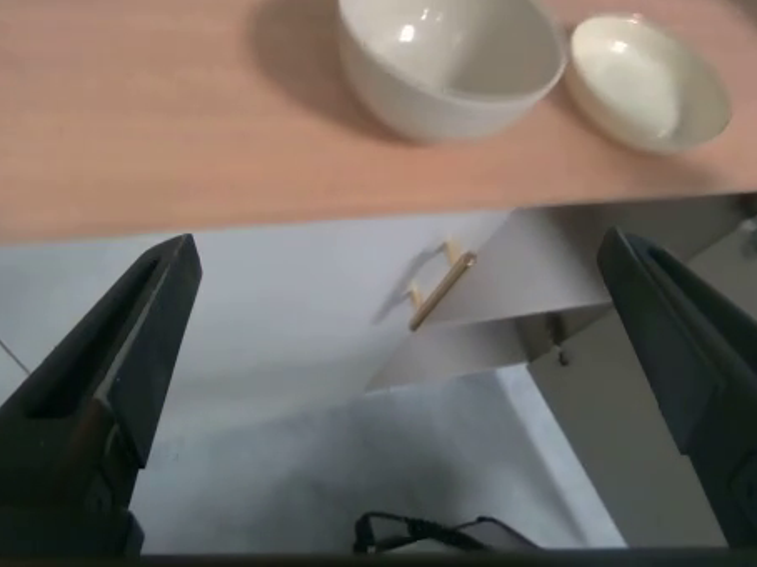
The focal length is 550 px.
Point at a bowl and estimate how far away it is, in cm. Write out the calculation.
Position in the image: (647, 89)
Opposite edges: (572, 39), (716, 136)
Apparent size = √((716 - 572)² + (136 - 39)²) = 174 px
True size ≈ 13.9 cm
Depth = focal length × true size / apparent size = 550 × 13.9 / 174 = 43.9 cm
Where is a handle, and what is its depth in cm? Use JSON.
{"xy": [461, 259], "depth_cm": 47.1}
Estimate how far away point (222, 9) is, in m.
0.337
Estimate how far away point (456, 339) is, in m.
1.001
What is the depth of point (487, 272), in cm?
73.9
